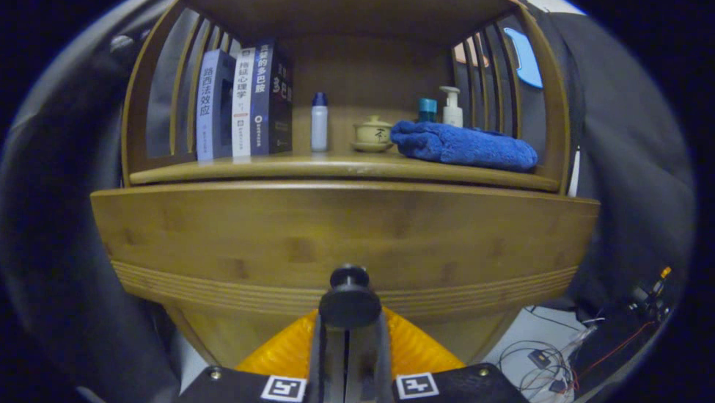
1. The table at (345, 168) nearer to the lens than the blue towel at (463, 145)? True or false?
true
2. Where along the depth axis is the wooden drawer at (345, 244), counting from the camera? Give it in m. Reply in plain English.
The camera depth at the wooden drawer at (345, 244) is 0.203 meters.
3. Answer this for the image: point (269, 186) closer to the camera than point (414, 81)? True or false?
true
